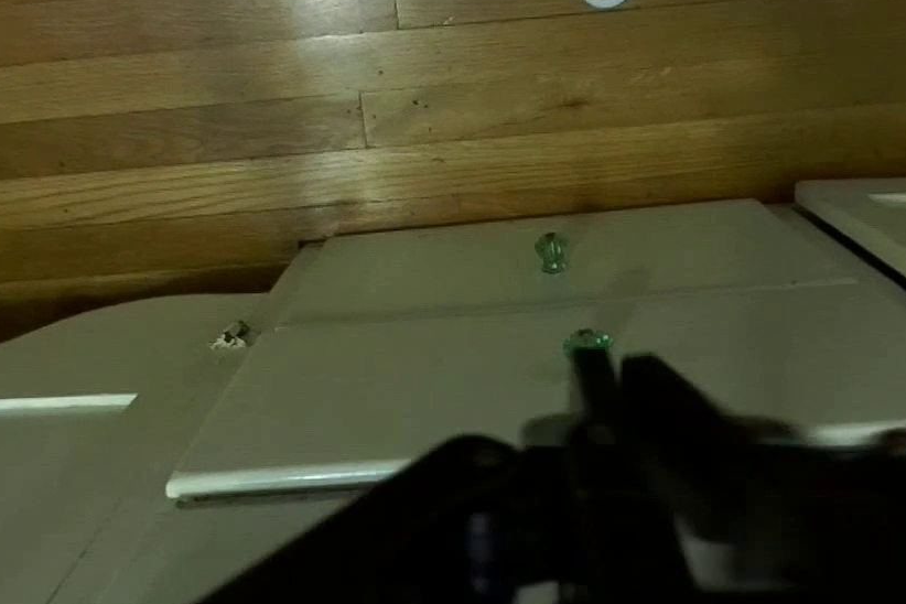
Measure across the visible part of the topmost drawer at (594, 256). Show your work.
Physical size ≈ 43.7 cm
Endpoints: (302, 282), (797, 239)
Size in pixels = √((797 − 302)² + (282 − 239)²) = 497 px
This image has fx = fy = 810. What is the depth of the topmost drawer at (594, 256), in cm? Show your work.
Depth = focal length × physical size ÷ size in pixels = 810 × 43.7 ÷ 497 = 71.2 cm
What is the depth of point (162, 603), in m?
0.35
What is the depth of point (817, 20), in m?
0.80
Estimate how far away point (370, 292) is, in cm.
68.6
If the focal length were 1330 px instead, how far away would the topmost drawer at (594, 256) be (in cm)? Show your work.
Depth = focal length × physical size ÷ size in pixels = 1330 × 43.7 ÷ 497 = 116.9 cm
